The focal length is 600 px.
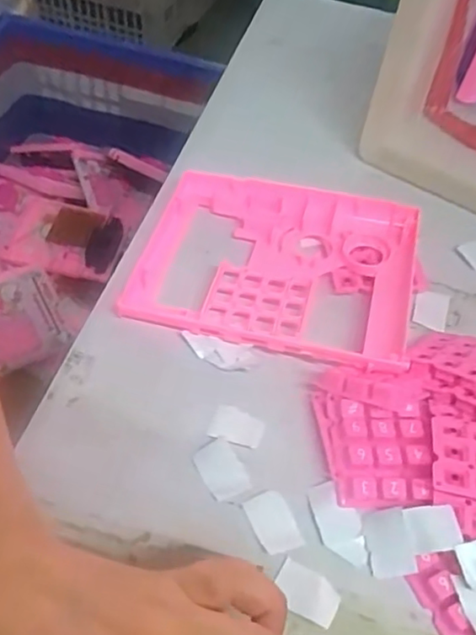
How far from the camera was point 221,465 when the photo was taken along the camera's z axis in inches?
11.88

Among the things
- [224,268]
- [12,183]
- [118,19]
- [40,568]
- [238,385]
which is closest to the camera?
[40,568]

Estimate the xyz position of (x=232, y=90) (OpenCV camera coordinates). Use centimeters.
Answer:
(-0.6, -22.3, 59.9)

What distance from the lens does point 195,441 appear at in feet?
1.015

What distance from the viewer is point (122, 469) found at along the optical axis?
295 mm

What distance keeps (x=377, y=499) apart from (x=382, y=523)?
0.036 ft

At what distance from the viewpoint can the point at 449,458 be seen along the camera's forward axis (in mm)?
289

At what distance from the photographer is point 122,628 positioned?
0.615 feet

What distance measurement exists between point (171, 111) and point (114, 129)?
0.443 ft

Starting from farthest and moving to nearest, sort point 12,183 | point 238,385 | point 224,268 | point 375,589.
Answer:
point 12,183 > point 224,268 > point 238,385 > point 375,589

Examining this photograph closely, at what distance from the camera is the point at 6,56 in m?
1.050

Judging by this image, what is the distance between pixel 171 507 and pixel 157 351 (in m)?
0.092

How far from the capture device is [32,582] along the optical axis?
198 mm

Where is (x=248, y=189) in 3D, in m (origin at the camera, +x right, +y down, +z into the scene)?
(0.007, -0.090, 0.425)

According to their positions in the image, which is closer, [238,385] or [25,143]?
[238,385]

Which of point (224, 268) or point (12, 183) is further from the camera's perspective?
point (12, 183)

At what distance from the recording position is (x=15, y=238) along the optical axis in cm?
91.7

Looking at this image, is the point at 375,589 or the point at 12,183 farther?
the point at 12,183

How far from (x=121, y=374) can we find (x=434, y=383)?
0.556 feet

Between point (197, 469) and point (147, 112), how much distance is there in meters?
0.929

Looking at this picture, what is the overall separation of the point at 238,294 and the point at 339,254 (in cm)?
7.4

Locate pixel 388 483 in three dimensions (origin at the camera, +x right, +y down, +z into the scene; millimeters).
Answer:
(73, 80, 291)

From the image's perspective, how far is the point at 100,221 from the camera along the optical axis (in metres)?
0.947
